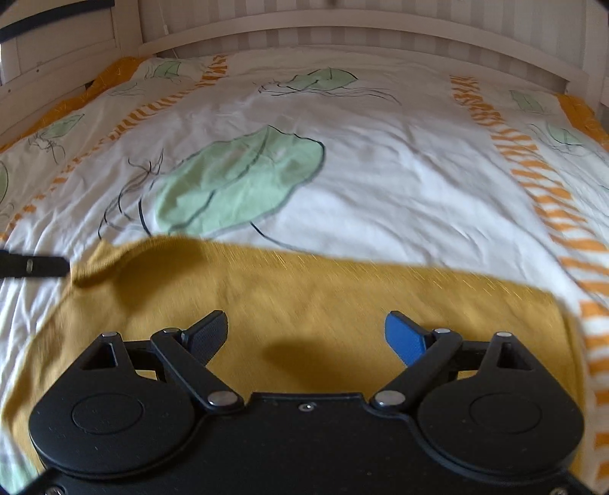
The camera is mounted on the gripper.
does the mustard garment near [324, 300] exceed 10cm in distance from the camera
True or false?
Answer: true
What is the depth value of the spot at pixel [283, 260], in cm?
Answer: 20.7cm.
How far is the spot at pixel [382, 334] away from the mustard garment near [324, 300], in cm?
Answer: ~4.4cm
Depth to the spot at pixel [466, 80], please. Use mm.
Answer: Roughly 682mm from the viewpoint.
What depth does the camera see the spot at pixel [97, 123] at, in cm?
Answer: Roughly 53.6cm.
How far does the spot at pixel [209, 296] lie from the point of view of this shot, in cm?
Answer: Roughly 19.0cm from the viewpoint.
